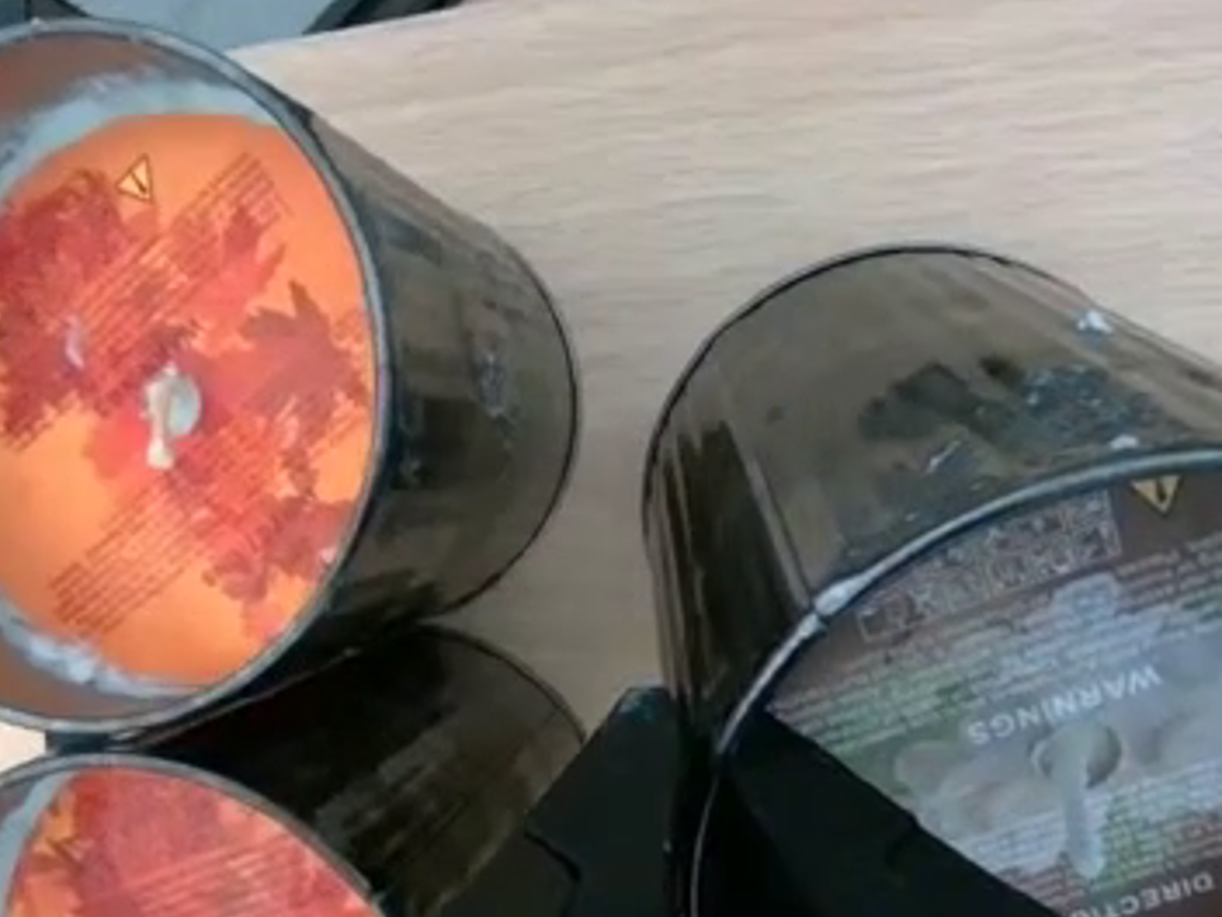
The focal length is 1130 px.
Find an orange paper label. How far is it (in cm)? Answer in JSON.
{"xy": [154, 362], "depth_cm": 13.9}
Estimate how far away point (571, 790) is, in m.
0.082
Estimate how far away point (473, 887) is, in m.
0.068
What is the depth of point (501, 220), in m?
0.197
